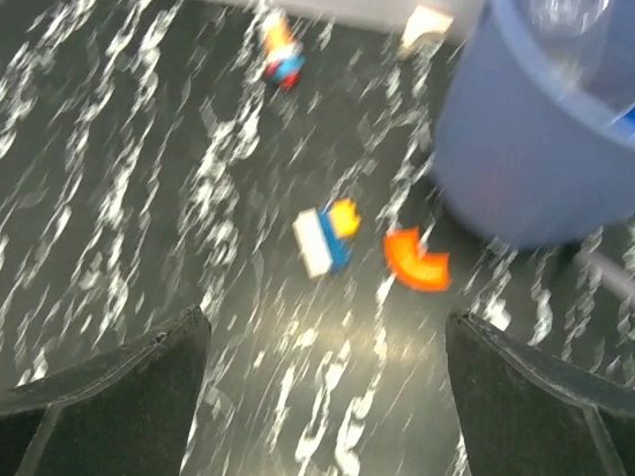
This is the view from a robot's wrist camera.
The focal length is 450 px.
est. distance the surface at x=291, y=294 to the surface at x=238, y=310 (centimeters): 6.0
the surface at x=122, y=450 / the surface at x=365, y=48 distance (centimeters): 58.6
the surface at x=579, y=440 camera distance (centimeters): 6.7
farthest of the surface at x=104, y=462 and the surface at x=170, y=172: surface at x=170, y=172
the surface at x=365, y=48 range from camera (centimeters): 58.8
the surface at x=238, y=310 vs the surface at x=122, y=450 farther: surface at x=238, y=310
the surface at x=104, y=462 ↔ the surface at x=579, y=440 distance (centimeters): 8.0
